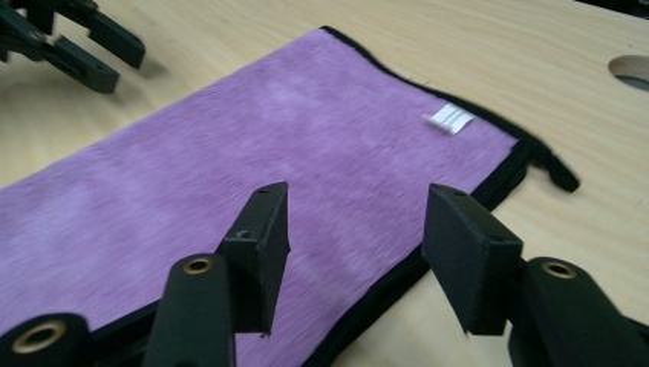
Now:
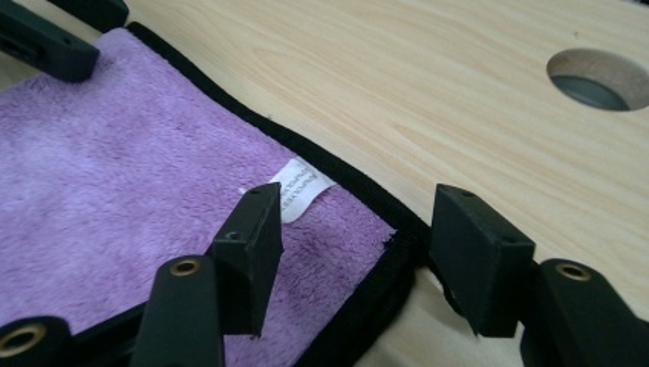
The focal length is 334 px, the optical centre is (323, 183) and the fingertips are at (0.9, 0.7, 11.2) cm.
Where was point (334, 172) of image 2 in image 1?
[476, 110]
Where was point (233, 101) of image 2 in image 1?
[398, 74]
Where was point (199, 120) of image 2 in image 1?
[379, 83]
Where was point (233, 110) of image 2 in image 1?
[402, 79]
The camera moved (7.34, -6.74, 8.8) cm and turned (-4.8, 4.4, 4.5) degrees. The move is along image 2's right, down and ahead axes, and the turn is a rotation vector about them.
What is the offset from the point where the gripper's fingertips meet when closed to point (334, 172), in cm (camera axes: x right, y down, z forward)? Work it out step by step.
In image 1: (476, 110)
Lens distortion: small
With the camera's turn undone = (476, 110) rotated by (4.8, -4.4, -4.5) degrees = (442, 72)
Shift in x = 442 − 334 = 108 px
Pixels from centre = 442 − 323 = 119 px
Depth = (focal length × move right − pixels from centre × move ahead) ÷ shift = (334 × 7.34 − 119 × 8.8) ÷ 108 = (2451.56 − 1047.2) ÷ 108 = 1404.36 ÷ 108 = 13.0 cm
Right of the camera = (x − centre x) × depth ÷ focal length = (334 − 323) × 13.0 ÷ 334 = 0.4 cm
Down from the camera = (y − centre y) × depth ÷ focal length = (172 − 183) × 13.0 ÷ 334 = -0.4 cm
Offset = (right, down, depth) − fingertips = (0.4, -0.4, 13.0) − (0.9, 0.7, 11.2) = (-0.5, -1.1, 1.8) cm
Between the fingers? no
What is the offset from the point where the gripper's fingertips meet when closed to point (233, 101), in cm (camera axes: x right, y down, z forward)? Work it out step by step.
In image 1: (398, 74)
Lens distortion: small
With the camera's turn undone = (398, 74) rotated by (4.8, -4.4, -4.5) degrees = (363, 39)
Shift in x = 363 − 233 = 130 px
Pixels from centre = 363 − 323 = 40 px
Depth = (focal length × move right − pixels from centre × move ahead) ÷ shift = (334 × 7.34 − 40 × 8.8) ÷ 130 = (2451.56 − 352) ÷ 130 = 2099.56 ÷ 130 = 16.2 cm
Right of the camera = (x − centre x) × depth ÷ focal length = (233 − 323) × 16.2 ÷ 334 = -4.4 cm
Down from the camera = (y − centre y) × depth ÷ focal length = (101 − 183) × 16.2 ÷ 334 = -4.0 cm
Offset = (right, down, depth) − fingertips = (-4.4, -4.0, 16.2) − (0.9, 0.7, 11.2) = (-5.3, -4.7, 5.0) cm
Between the fingers? no
